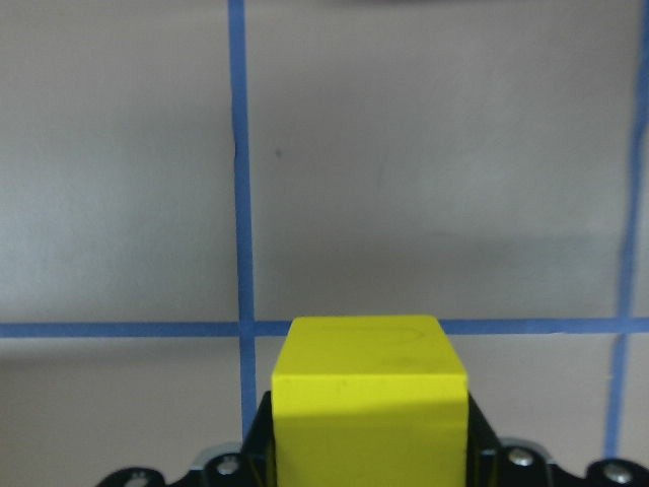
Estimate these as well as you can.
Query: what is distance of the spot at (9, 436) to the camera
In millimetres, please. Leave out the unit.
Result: 323
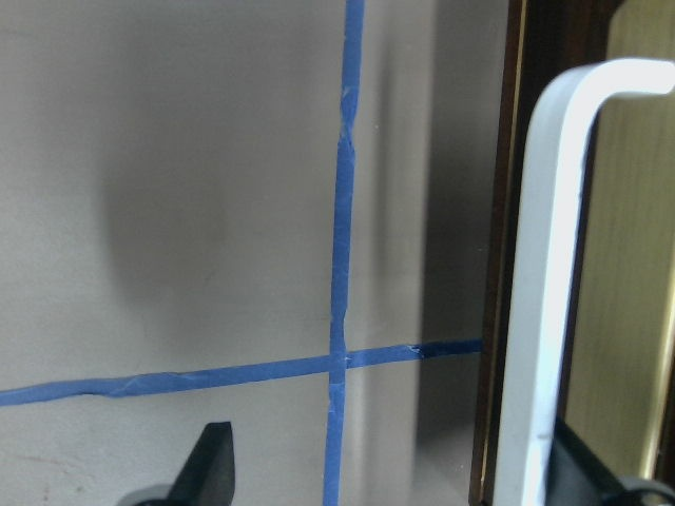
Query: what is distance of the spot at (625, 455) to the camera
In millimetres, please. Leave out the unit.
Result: 158
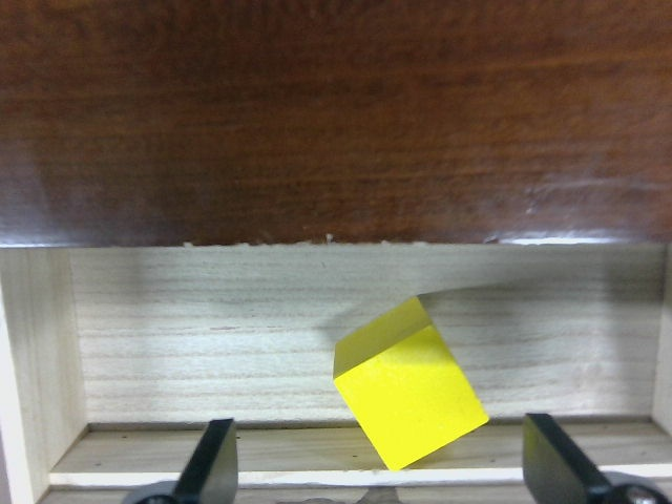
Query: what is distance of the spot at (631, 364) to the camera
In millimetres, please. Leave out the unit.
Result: 254
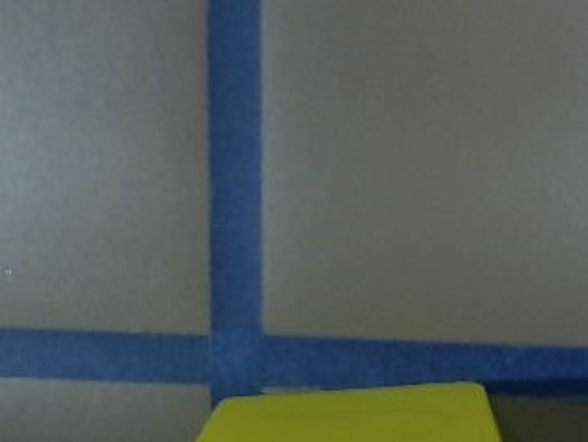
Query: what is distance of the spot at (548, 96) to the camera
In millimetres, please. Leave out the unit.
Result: 158
